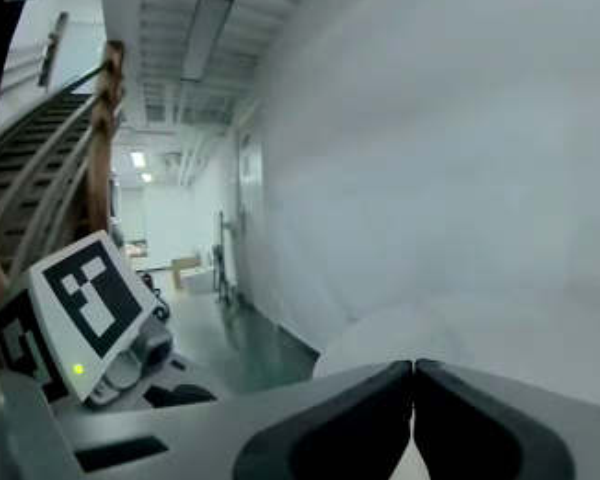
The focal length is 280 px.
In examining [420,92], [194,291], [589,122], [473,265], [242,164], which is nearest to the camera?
[589,122]

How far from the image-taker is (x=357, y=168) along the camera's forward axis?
126.4 cm

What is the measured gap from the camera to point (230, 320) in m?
3.22

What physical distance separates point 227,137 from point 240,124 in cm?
69.7

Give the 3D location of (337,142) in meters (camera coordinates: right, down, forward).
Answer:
(0.175, -0.508, 1.418)

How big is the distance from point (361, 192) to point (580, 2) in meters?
1.09

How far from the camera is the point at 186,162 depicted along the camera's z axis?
506.7cm

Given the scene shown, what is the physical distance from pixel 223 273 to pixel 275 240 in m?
2.00

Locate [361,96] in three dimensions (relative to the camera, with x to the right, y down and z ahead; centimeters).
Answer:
(25.1, -67.9, 120.8)

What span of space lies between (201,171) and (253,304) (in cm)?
289.7

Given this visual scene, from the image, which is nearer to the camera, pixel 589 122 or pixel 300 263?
pixel 589 122

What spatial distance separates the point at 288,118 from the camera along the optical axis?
2.04 m

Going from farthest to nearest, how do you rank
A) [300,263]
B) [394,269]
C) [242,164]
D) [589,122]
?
1. [242,164]
2. [300,263]
3. [394,269]
4. [589,122]

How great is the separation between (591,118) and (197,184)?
5.68m

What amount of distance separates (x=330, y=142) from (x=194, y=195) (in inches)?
187.27

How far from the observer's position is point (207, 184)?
500.2cm

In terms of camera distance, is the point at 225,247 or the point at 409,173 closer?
the point at 409,173

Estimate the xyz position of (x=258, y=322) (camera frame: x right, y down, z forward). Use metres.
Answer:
(-0.442, 0.831, 2.971)

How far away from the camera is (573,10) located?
0.33 m

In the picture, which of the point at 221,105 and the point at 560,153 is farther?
the point at 221,105

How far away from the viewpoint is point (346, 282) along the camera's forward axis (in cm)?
142.8

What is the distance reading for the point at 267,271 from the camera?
8.817ft

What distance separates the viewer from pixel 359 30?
1.20m
